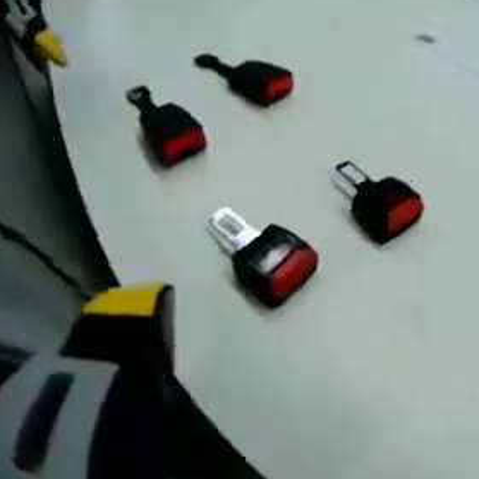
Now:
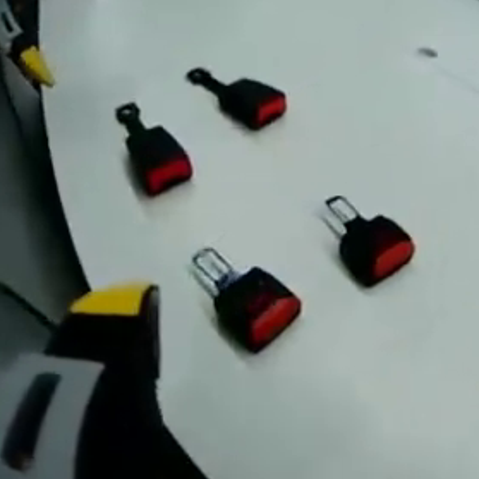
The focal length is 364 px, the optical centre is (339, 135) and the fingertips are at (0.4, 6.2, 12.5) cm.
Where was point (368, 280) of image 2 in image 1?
[381, 237]
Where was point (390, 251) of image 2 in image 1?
[401, 208]
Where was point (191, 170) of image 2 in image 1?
[205, 141]
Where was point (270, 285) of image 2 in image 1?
[287, 239]
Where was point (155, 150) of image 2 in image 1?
[168, 126]
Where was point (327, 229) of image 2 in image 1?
[338, 191]
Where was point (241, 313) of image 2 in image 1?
[259, 269]
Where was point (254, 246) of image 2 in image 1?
[269, 208]
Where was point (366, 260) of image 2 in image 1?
[378, 217]
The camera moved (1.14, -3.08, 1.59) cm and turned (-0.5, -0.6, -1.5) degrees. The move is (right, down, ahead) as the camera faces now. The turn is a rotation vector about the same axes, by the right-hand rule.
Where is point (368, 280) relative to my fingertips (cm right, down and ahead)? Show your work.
Match in image 1: (381, 237)
Lens distortion: too large to triangulate
Estimated depth ~ 25.5 cm
Right of the camera ~ 2.2 cm
Down from the camera ~ 10.8 cm
Offset = (right, down, depth) - fingertips = (2.2, 10.8, 25.5) - (0.4, 6.2, 12.5) = (1.8, 4.6, 13.0) cm
Between the fingers? no
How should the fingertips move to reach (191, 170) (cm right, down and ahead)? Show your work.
Match in image 1: (205, 141)
Lens distortion: small
Without the rotation = (205, 141) rotated by (0.5, 0.6, 1.5) degrees = (209, 134)
Parallax in y = 134 - 170 = -36 px
Pixels from centre = 134 - 135 = -1 px
Depth = (focal length * move down - pixels from centre * move ahead) / parallax = (364 * (-3.08) - (-1) * 1.59) / (-36) = (-1121.12 - (-1.59)) / (-36) = -1119.53 / (-36) = 31.1 cm
Right of the camera ~ -13.5 cm
Down from the camera ~ 3.2 cm
Offset = (right, down, depth) - fingertips = (-13.5, 3.2, 31.1) - (0.4, 6.2, 12.5) = (-13.9, -3.0, 18.6) cm
Between the fingers? no
